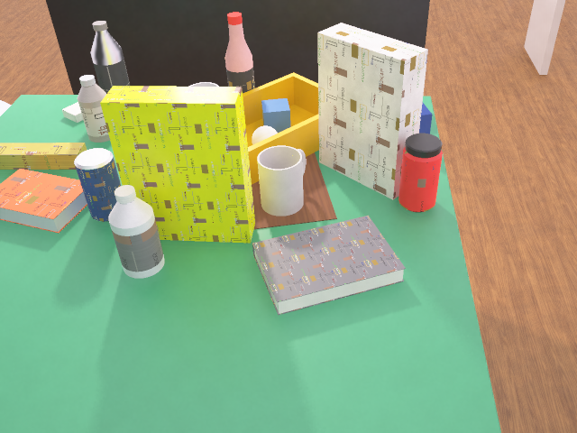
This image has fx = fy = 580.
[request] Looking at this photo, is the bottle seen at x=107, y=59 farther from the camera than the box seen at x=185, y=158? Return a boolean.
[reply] True
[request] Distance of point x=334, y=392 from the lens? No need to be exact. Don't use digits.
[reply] Seventy-six centimetres
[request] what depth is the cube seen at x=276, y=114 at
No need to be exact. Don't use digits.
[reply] One hundred twenty-five centimetres
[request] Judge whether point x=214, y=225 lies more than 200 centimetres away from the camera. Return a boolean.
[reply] False
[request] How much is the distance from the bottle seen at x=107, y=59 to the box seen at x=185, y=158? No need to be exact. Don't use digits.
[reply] Fifty-four centimetres
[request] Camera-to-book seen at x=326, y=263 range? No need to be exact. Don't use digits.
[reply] Ninety-two centimetres
